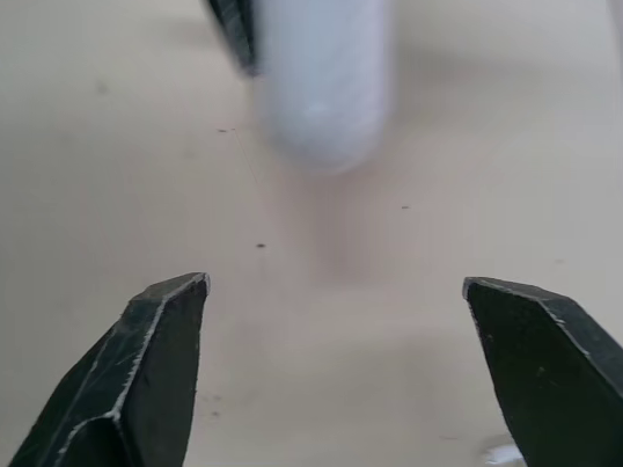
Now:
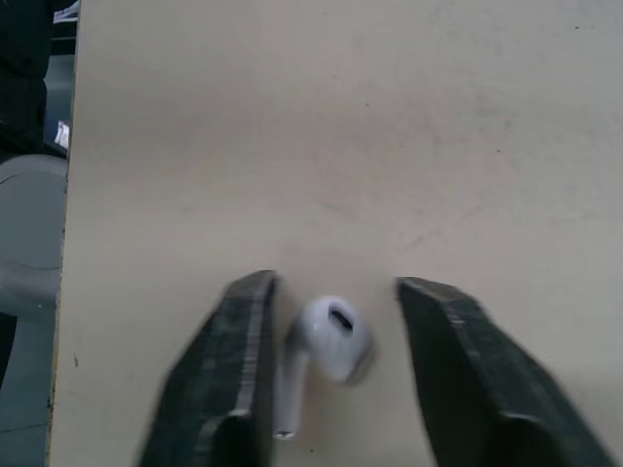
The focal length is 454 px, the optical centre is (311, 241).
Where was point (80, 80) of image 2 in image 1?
out of view
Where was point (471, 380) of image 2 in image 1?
on the gripper
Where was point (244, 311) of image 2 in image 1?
on the gripper
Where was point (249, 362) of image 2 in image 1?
on the gripper
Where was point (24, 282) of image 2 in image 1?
out of view
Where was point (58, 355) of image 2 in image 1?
out of view
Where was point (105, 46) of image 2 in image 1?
out of view
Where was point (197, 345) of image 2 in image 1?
on the gripper
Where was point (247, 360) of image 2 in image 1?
on the gripper
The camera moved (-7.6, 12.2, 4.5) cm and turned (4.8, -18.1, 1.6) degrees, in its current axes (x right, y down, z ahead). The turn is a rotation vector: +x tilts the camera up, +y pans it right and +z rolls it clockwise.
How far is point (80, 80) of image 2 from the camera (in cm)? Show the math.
Match in image 1: out of view, so can't triangulate
Estimated depth ≈ 11.4 cm
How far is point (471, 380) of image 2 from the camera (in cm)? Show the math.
Match in image 1: it moves with the camera, so can't triangulate
Estimated depth ≈ 6.6 cm
